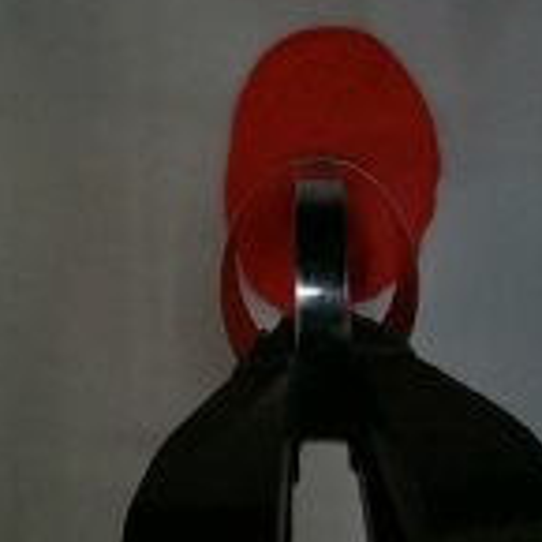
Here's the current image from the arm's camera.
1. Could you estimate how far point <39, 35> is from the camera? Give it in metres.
Estimated at 0.227 metres.
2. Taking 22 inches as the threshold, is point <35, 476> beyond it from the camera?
no
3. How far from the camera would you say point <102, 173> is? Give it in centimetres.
22.8 centimetres.
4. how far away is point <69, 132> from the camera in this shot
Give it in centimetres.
About 22.8 centimetres from the camera.
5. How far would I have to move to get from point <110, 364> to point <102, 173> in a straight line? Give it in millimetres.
Straight line: 56 millimetres.
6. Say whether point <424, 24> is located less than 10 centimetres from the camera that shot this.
no
